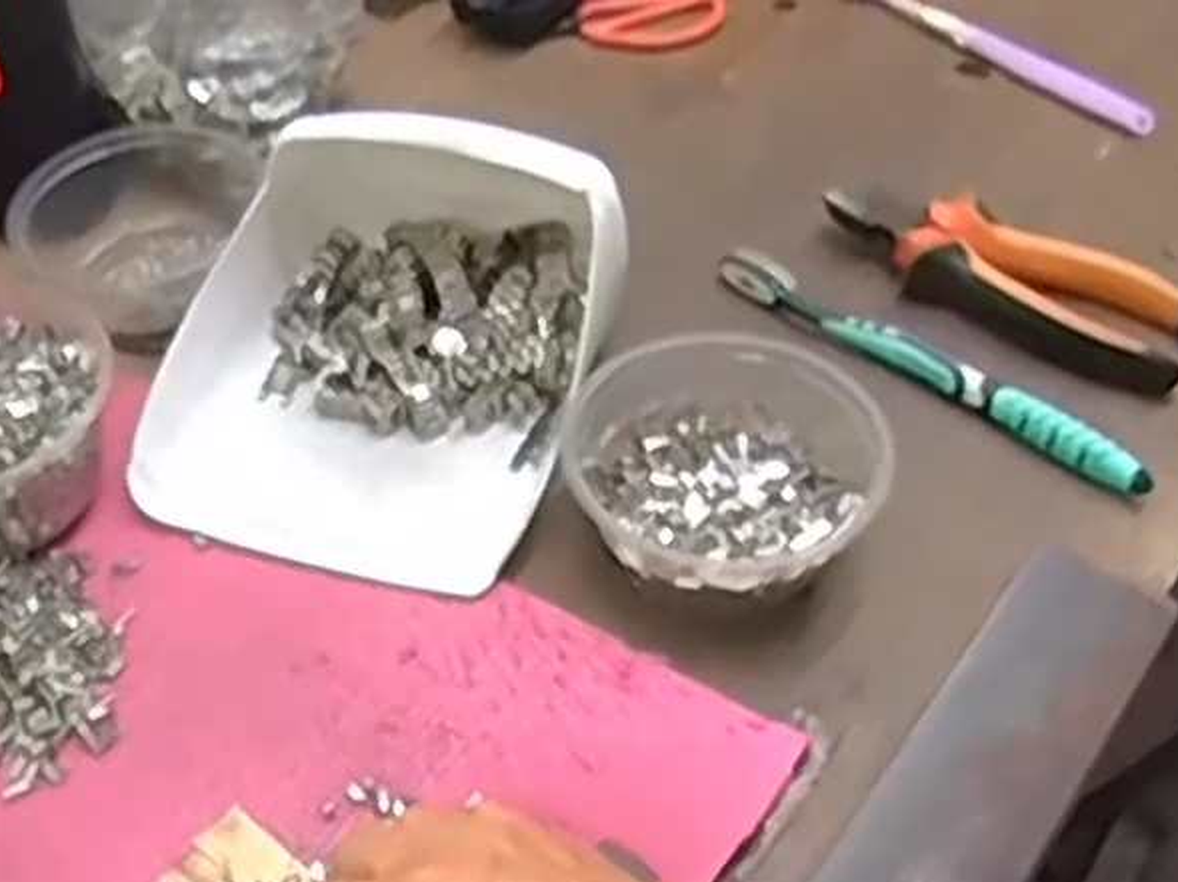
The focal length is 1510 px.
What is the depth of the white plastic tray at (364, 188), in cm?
56.6
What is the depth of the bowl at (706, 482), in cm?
52.5
